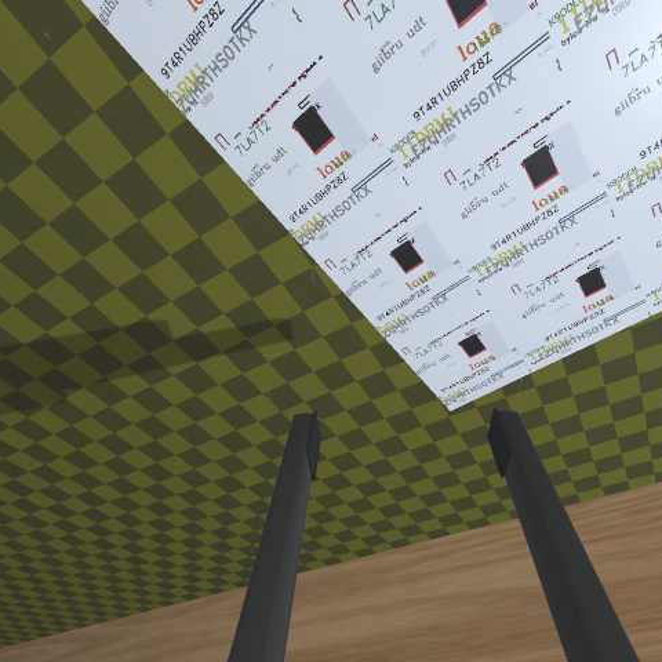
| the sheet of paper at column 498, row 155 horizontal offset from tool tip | Right 5 cm. |
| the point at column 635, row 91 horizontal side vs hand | Right. |
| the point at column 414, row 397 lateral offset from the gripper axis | Right 2 cm. |
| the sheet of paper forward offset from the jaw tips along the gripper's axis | 9 cm. |
